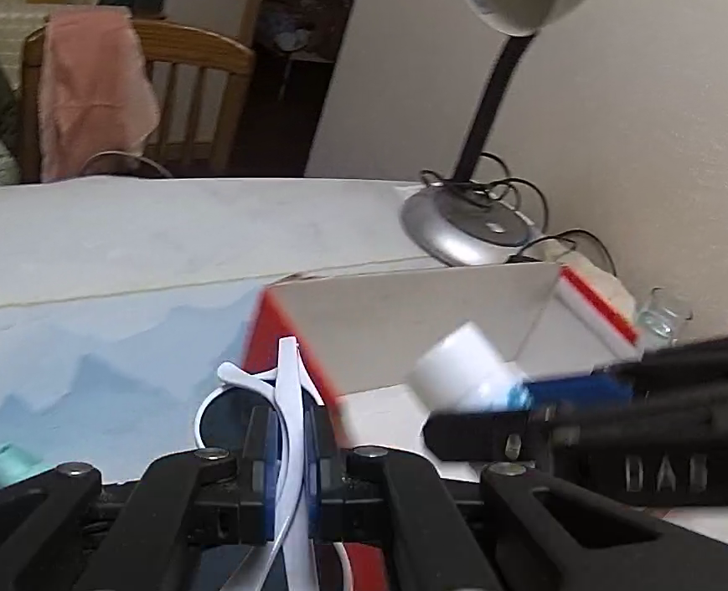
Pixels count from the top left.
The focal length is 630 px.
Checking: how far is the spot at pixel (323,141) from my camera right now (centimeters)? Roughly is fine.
129 cm
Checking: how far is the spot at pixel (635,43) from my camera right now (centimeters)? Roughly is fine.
74 cm
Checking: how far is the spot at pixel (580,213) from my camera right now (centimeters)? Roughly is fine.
86 cm
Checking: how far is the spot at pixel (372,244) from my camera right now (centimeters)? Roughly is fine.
66 cm
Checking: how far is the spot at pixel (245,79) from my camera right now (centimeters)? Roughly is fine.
115 cm
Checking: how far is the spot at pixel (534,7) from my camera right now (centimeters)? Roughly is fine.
47 cm
